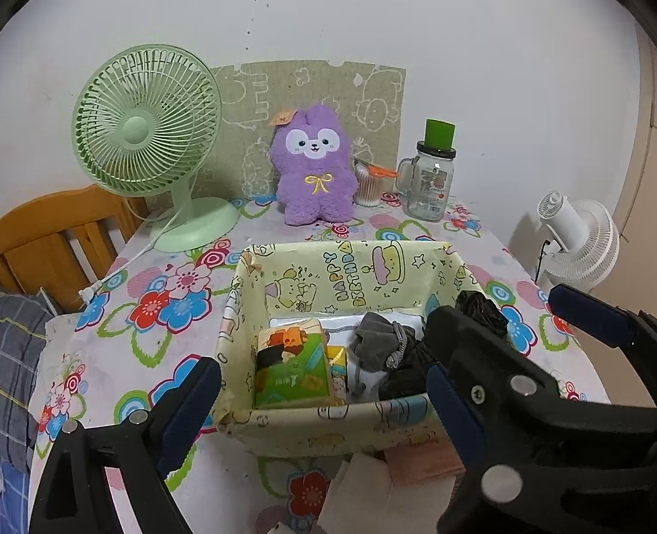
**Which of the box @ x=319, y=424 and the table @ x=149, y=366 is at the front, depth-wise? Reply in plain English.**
Of the box @ x=319, y=424 and the table @ x=149, y=366, the one in front from the camera's view is the box.

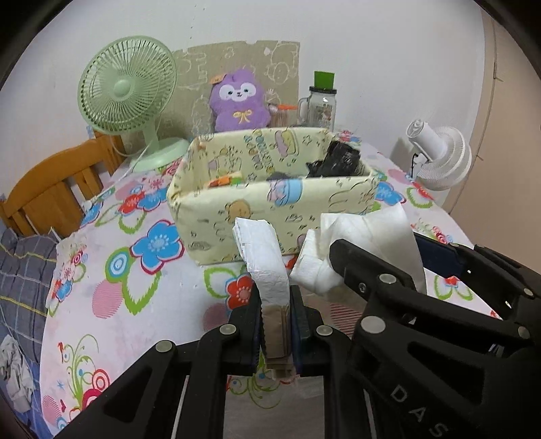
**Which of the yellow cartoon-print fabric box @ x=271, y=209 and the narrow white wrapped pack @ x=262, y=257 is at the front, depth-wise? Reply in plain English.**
Of the yellow cartoon-print fabric box @ x=271, y=209 and the narrow white wrapped pack @ x=262, y=257, the one in front from the camera's view is the narrow white wrapped pack.

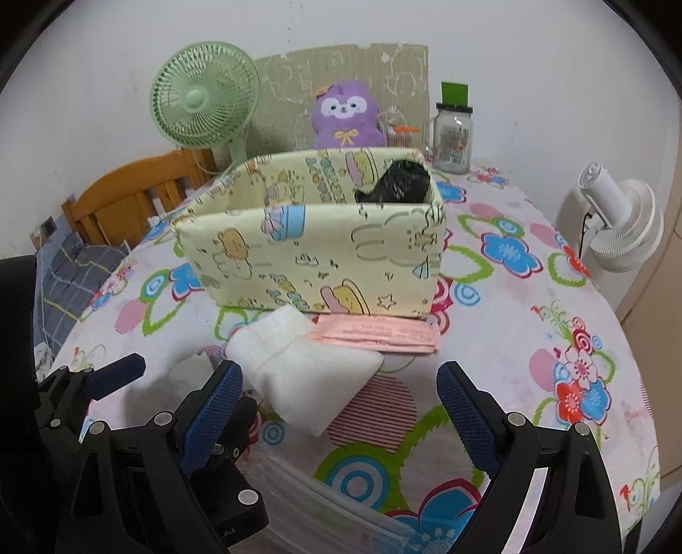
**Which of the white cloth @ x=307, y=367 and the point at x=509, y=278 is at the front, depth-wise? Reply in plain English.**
Of the white cloth @ x=307, y=367 and the point at x=509, y=278, the one in front from the camera's view is the white cloth @ x=307, y=367.

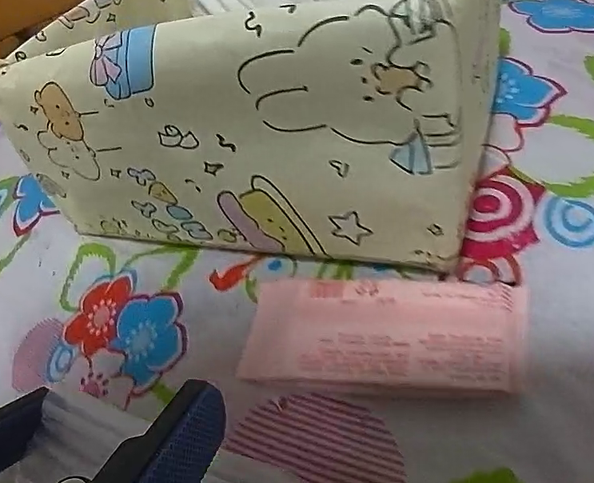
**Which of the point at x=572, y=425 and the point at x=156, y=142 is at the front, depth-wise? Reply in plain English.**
Of the point at x=572, y=425 and the point at x=156, y=142, the one in front from the camera's view is the point at x=572, y=425.

